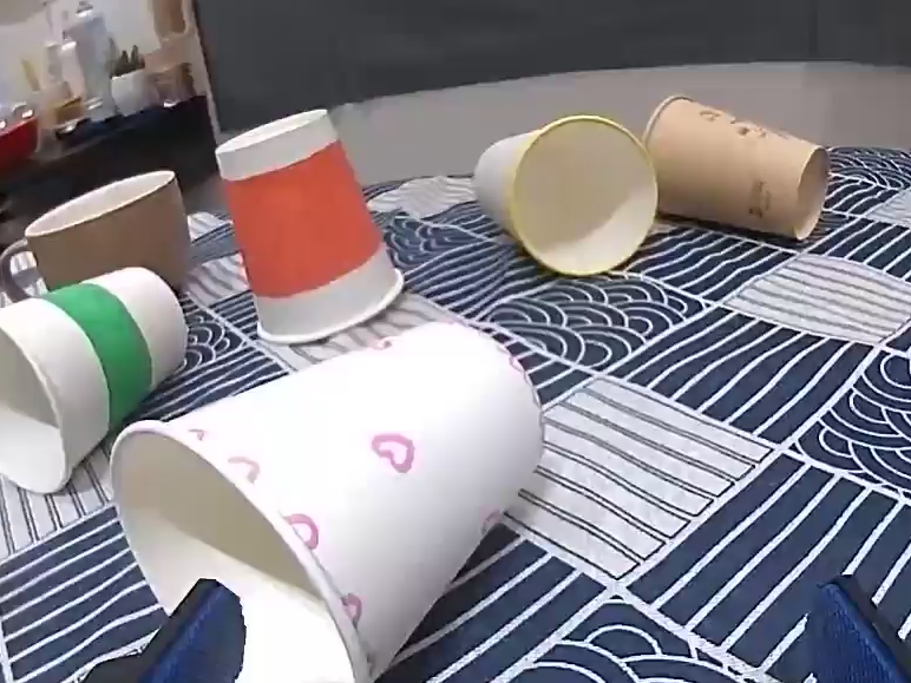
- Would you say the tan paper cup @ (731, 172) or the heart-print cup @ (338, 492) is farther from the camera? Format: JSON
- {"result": "tan paper cup"}
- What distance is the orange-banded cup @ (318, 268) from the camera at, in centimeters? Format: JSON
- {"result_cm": 30.4}
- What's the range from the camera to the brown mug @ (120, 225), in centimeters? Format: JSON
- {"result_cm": 34.6}
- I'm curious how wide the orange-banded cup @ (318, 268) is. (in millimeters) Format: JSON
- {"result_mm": 59}
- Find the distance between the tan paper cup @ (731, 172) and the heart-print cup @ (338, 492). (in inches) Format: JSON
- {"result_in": 11.1}
